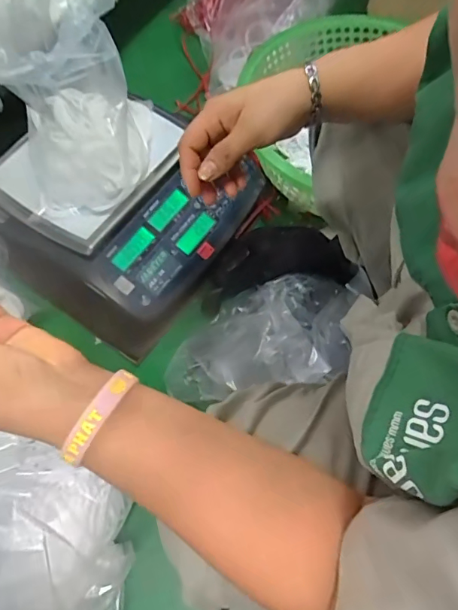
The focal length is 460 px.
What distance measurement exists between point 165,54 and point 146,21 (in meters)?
0.14

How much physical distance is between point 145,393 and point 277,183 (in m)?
0.59

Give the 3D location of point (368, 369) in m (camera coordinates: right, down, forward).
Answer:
(0.087, 0.041, 0.290)

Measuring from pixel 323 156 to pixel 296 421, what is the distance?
27.1 centimetres

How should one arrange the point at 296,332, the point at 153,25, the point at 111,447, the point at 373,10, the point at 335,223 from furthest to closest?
the point at 153,25 > the point at 373,10 > the point at 296,332 > the point at 335,223 > the point at 111,447

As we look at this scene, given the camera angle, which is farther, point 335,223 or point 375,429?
point 335,223

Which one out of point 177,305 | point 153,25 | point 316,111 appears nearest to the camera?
point 316,111

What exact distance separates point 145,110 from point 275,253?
318 millimetres

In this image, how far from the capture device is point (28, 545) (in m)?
0.41

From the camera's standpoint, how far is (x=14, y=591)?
45.4 centimetres

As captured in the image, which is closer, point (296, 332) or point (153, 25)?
point (296, 332)

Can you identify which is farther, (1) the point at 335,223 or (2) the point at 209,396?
(2) the point at 209,396

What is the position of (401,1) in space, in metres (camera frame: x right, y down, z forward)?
(0.310, -0.546, 0.854)

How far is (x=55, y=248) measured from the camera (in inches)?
26.54

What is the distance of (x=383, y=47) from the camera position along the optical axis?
1.265ft

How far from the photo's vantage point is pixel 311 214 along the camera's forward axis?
2.641ft

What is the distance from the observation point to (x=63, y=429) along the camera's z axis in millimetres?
245

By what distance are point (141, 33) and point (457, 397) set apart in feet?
3.71

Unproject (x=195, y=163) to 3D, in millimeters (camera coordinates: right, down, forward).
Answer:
(-29, -119, 395)

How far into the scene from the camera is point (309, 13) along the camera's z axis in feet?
3.05

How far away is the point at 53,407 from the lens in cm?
24.2

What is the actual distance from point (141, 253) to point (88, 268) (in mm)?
82

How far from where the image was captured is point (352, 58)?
380 millimetres
